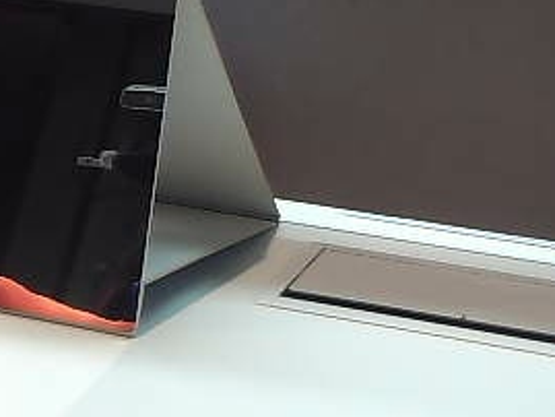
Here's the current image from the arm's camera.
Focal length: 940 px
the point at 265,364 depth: 0.53 m
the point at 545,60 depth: 0.63 m
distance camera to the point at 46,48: 0.57 m
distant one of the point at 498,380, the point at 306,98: the point at 306,98
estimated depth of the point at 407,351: 0.54 m
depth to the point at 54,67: 0.57 m
